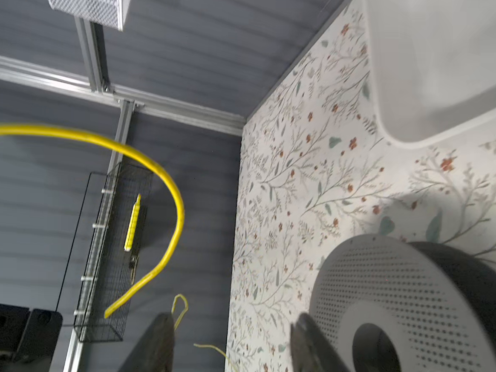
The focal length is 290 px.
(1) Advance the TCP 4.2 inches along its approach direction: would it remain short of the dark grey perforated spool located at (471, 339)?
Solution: No.
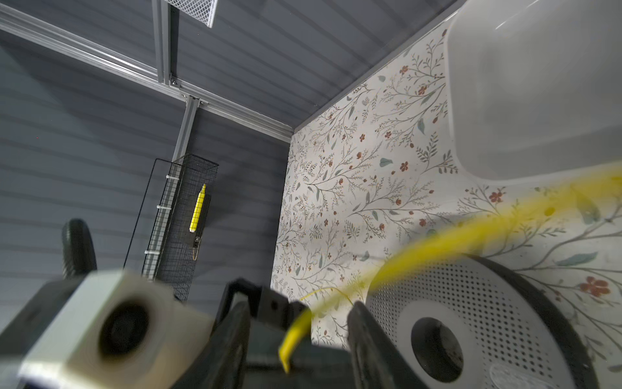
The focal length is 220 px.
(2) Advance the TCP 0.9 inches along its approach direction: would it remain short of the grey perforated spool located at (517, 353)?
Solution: Yes.
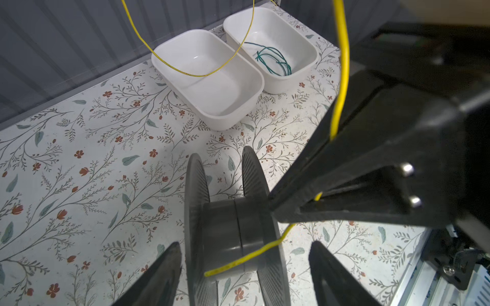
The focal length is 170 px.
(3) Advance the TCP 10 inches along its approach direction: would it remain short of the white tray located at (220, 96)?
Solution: Yes.
